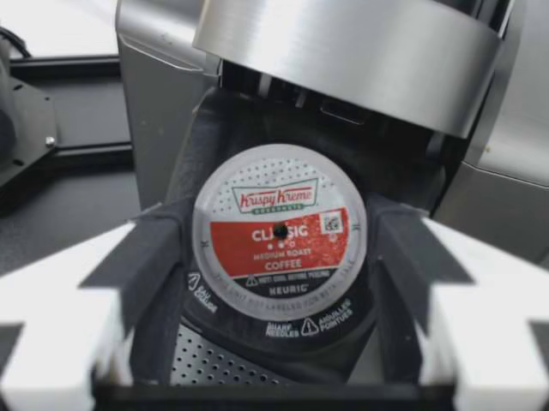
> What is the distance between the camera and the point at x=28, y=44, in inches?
About 25.8 in.
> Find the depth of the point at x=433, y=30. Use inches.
About 5.5 in.
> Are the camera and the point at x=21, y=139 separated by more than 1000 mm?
No.
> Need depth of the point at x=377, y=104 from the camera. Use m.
About 0.141 m.
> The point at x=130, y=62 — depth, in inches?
About 10.0 in.
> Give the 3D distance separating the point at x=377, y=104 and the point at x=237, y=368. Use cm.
About 30.8 cm.
